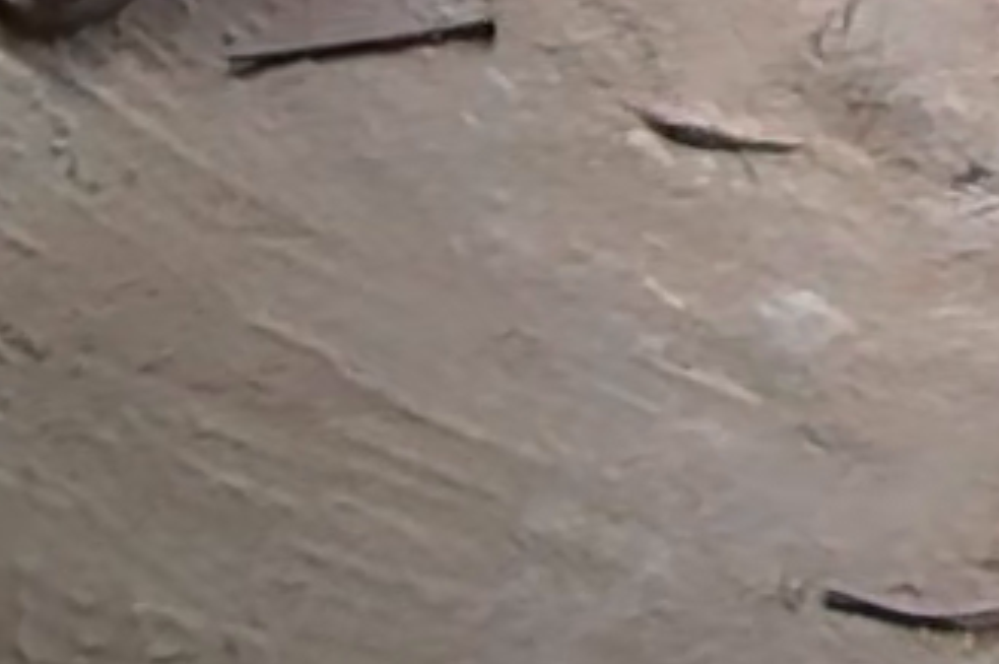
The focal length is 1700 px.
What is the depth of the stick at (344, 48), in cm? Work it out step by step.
Edge pixels: (226, 63), (496, 26)
Actual span ≈ 10.1 cm
Span in pixels = √((496 − 226)² + (63 − 26)²) = 273 px
Distance = focal length × actual span ÷ span in pixels = 1700 × 10.1 ÷ 273 = 62.9 cm
